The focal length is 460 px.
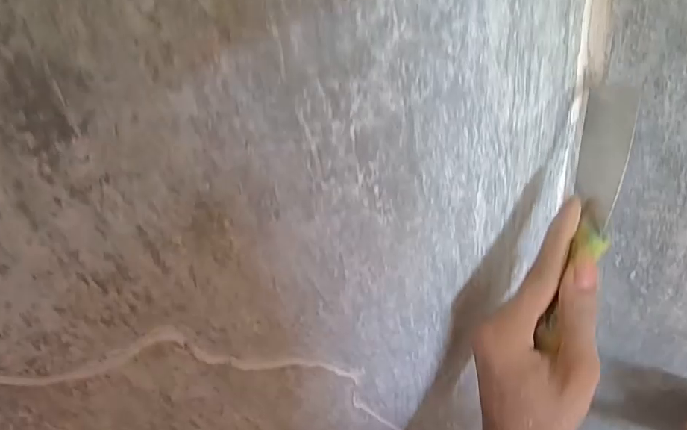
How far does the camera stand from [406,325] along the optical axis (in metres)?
0.23

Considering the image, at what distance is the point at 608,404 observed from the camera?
0.44m

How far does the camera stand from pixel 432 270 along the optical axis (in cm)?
22.2

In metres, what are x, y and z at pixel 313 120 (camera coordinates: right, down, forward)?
(-0.009, -0.027, 0.133)

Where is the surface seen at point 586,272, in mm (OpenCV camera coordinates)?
(125, 31, 214)

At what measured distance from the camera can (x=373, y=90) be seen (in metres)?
0.14

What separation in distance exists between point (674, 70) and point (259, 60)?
20.2 cm

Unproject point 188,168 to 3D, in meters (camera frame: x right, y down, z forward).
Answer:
(-0.040, -0.012, 0.113)

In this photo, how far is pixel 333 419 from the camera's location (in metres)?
0.22

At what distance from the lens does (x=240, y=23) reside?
103 millimetres

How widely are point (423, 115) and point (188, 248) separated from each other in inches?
3.72

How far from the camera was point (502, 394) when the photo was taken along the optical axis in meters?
0.22

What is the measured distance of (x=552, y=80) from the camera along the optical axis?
0.21 meters

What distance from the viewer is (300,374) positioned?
183 millimetres
